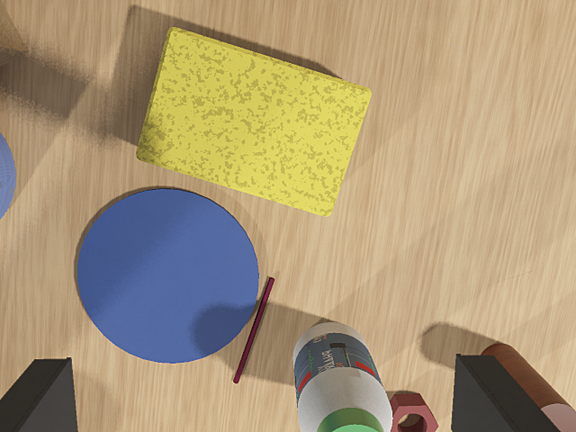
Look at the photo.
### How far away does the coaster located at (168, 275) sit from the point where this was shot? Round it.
roughly 31 centimetres

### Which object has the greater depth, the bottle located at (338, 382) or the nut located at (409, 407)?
the nut

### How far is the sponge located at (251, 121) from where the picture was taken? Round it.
roughly 26 centimetres

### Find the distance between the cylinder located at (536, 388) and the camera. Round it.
roughly 28 centimetres

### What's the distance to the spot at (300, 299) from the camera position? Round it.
roughly 32 centimetres

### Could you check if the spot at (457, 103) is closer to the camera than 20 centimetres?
no

